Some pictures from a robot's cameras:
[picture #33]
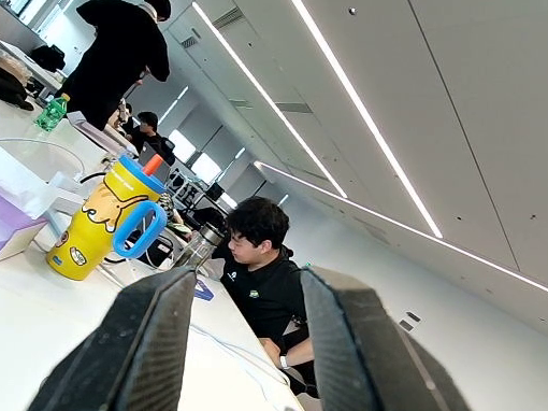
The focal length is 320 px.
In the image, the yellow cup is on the left.
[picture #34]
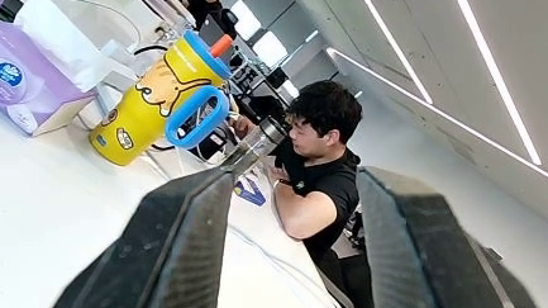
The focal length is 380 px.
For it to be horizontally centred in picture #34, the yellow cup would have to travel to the right.
